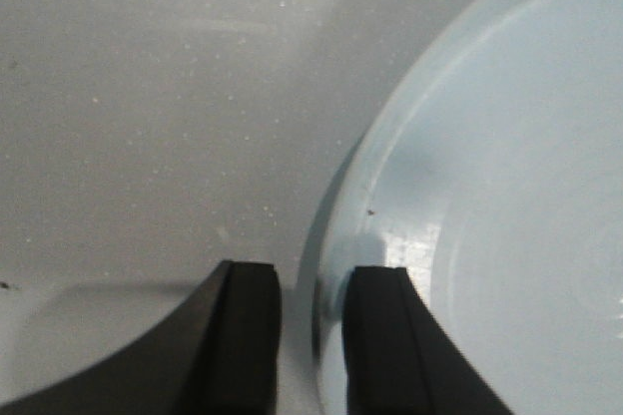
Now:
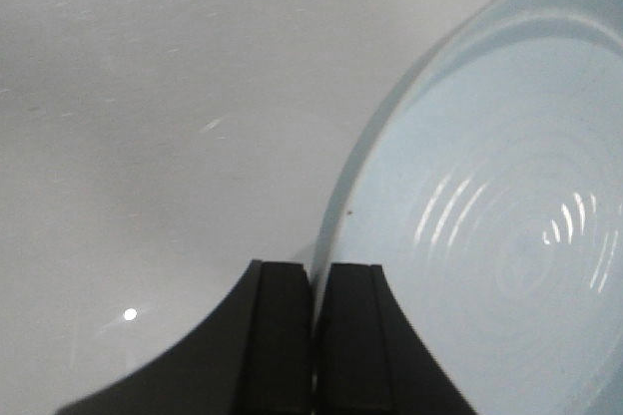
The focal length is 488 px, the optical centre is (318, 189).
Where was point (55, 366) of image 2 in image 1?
[369, 174]
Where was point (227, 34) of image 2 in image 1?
out of view
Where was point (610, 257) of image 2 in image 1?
out of view
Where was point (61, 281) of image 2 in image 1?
[396, 27]
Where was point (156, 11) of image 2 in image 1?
out of view
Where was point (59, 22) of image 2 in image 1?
out of view
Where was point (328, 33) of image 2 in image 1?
out of view
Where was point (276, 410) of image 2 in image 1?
on the gripper
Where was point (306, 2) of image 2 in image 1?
out of view
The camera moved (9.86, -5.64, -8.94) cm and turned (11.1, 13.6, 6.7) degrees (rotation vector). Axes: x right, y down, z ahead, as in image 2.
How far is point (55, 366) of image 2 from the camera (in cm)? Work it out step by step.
Same point in image 1: (369, 174)
Lens distortion: small
Without the rotation = (369, 174) rotated by (-11.1, -13.6, -6.7) degrees = (256, 271)
Parallax in x = 256 − 55 = 201 px
Pixels from centre = 256 − 318 = -62 px
Depth = (focal length × move right − pixels from centre × move ahead) / parallax = (488 × 9.86 − (-62) × (-8.94)) / 201 = (4811.68 − 554.28) / 201 = 4257.4 / 201 = 21.2 cm
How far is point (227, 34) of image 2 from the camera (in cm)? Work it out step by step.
Same point in image 1: out of view, so can't triangulate
Estimated depth ≈ 24.1 cm
